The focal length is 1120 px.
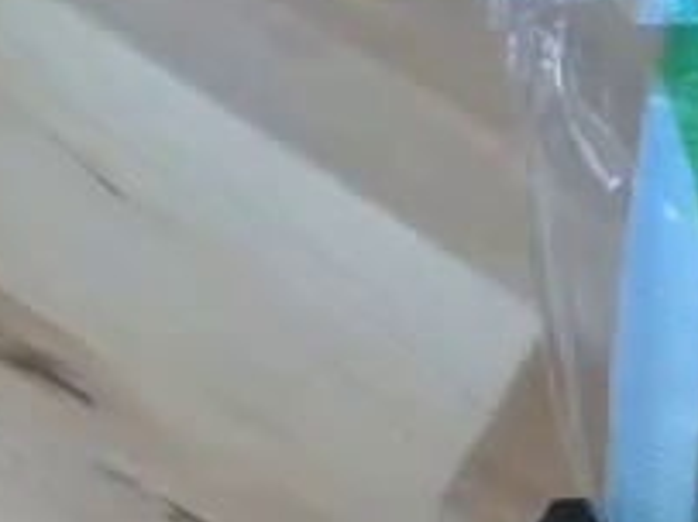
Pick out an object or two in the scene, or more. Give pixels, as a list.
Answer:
- wrapped green-and-white toothbrush (661, 279)

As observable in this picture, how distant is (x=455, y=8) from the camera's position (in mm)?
151

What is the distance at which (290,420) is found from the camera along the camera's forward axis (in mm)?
167

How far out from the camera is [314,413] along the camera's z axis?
0.165 metres

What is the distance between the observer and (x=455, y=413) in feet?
0.511

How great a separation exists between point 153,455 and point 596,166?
0.083m

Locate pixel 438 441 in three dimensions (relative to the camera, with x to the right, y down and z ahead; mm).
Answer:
(13, 26, 157)

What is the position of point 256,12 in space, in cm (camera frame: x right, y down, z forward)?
(-1.2, -3.5, 16.4)

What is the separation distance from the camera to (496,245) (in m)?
0.151

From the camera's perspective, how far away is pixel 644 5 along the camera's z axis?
0.457 ft

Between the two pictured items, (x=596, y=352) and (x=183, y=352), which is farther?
(x=183, y=352)

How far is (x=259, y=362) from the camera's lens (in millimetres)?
168

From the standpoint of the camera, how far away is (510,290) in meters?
0.151

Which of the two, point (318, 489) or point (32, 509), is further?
point (32, 509)

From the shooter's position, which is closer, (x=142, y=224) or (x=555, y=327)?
(x=555, y=327)

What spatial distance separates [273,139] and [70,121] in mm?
34

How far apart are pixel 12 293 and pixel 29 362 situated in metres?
0.011
